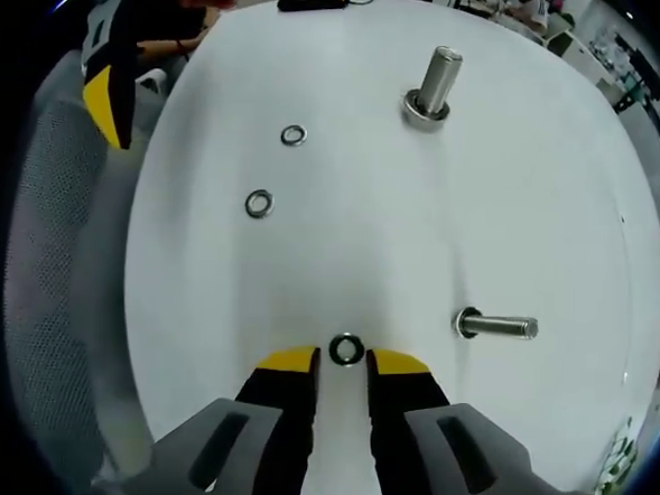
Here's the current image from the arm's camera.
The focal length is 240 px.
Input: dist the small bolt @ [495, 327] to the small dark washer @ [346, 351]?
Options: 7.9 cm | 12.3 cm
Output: 7.9 cm
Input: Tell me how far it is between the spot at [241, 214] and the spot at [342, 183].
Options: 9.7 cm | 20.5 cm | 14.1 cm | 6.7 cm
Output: 6.7 cm
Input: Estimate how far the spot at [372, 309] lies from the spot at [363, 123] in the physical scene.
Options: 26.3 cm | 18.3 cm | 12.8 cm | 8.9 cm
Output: 12.8 cm
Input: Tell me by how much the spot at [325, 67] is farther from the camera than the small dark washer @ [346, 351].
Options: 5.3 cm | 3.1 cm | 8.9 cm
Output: 5.3 cm
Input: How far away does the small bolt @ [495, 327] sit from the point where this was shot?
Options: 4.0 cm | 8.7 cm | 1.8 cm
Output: 8.7 cm
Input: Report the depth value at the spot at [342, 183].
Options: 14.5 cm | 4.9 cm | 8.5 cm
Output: 14.5 cm
